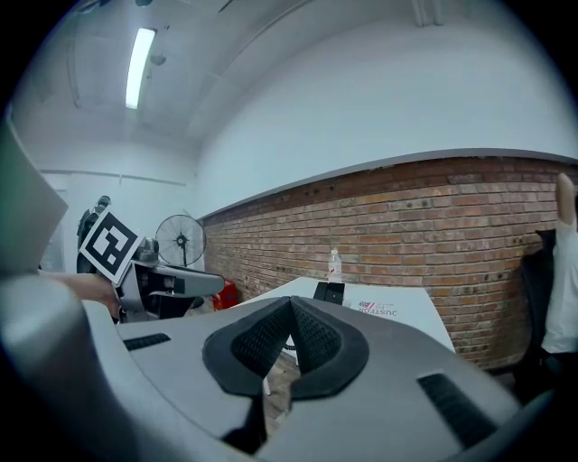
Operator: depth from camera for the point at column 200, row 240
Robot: 2.330 meters
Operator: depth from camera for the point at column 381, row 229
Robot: 0.692 meters
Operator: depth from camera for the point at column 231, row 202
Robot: 1.429 meters
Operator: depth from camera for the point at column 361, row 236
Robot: 0.761 meters
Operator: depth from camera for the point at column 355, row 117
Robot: 0.630 meters
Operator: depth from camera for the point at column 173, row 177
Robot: 2.192 meters
